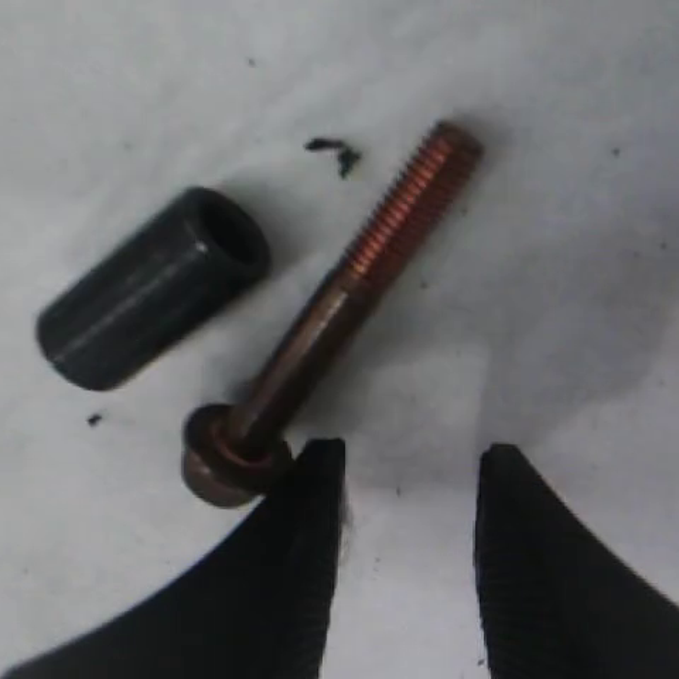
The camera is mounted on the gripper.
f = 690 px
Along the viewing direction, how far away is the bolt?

110 mm.

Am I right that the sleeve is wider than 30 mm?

No.

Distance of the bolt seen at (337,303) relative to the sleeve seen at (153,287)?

28 mm.

